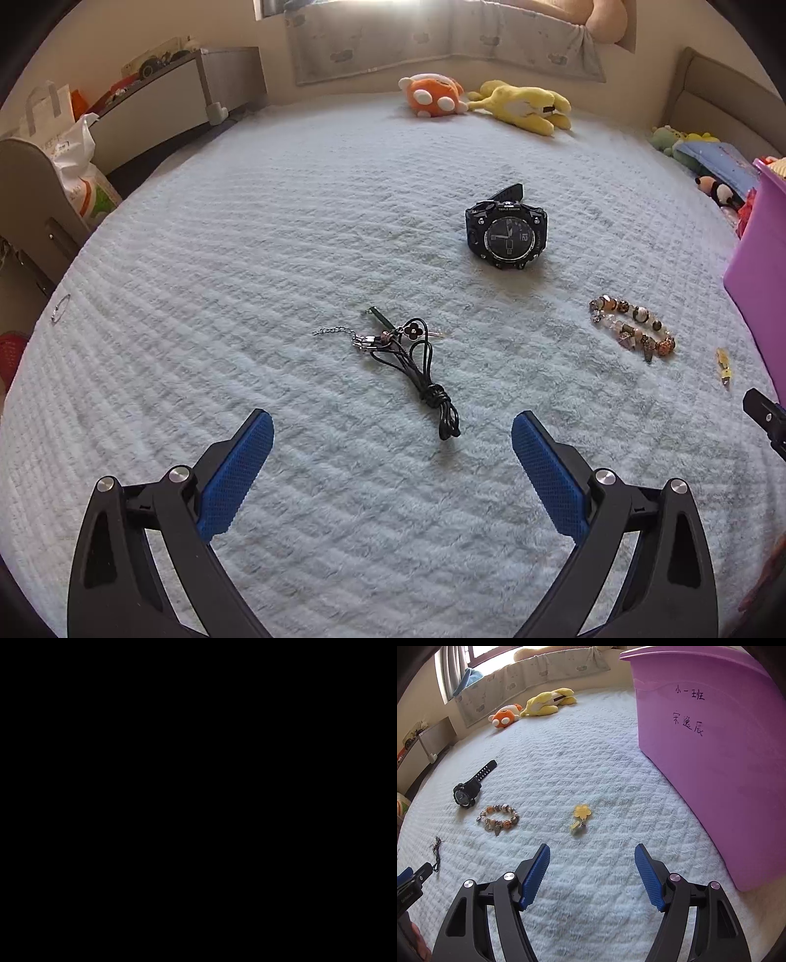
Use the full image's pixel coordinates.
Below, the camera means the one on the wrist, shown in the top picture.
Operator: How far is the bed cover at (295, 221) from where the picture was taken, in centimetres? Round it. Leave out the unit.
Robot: 27
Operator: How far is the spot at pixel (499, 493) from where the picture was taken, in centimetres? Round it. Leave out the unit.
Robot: 12
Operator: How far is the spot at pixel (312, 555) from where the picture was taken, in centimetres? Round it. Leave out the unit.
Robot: 11
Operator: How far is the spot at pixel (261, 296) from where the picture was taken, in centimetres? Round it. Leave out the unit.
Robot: 21
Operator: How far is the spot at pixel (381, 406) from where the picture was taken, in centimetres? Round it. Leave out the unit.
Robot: 15
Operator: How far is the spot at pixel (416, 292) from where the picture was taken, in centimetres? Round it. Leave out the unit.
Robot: 20
